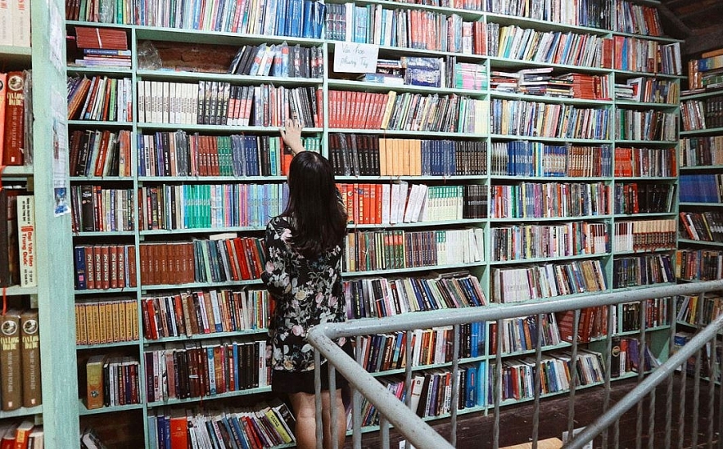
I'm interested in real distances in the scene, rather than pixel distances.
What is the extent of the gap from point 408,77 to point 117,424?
8.36ft

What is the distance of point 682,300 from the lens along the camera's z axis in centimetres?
400

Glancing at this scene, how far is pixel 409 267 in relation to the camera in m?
3.11

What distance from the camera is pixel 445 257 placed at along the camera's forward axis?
3.23 metres

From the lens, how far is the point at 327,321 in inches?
82.4

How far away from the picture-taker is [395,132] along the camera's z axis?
3.03 metres

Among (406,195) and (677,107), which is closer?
(406,195)

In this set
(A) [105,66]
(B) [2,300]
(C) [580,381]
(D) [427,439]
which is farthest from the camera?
(C) [580,381]

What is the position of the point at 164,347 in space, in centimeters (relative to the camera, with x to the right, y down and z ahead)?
(-101, 64, 267)

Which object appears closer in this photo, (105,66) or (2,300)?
(2,300)

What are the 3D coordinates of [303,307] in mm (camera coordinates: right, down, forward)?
(-229, 325, 2041)

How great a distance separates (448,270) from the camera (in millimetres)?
3387

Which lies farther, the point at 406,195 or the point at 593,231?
the point at 593,231

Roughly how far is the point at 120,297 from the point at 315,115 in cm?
138

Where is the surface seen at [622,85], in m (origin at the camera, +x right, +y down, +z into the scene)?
(1.91, -1.02, 3.79)

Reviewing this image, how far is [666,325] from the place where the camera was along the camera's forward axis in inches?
156

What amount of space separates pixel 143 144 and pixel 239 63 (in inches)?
25.7

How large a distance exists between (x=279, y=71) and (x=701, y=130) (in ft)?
10.3

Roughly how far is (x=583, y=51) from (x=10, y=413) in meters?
3.72

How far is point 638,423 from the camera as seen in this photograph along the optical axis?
5.87 feet

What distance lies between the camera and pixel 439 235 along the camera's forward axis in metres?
3.19

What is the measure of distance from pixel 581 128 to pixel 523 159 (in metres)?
0.57

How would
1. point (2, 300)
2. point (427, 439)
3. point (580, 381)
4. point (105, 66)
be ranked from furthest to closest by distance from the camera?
point (580, 381) > point (105, 66) > point (2, 300) > point (427, 439)
